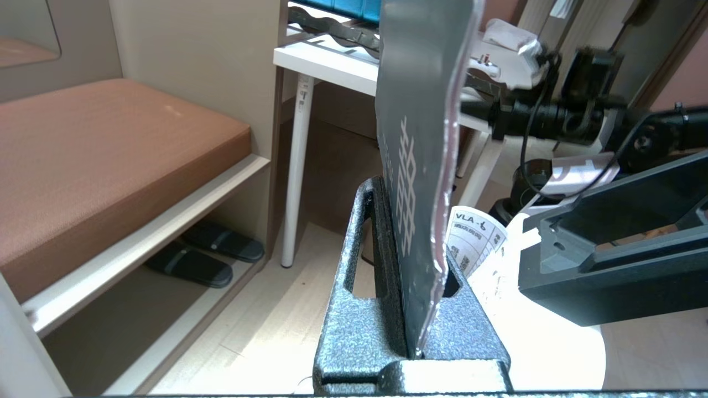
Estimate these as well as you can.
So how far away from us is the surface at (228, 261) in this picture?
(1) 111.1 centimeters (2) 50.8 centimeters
1
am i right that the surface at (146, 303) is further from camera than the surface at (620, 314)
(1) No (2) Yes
2
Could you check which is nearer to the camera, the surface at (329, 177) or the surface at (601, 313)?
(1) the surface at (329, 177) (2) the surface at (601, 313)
2
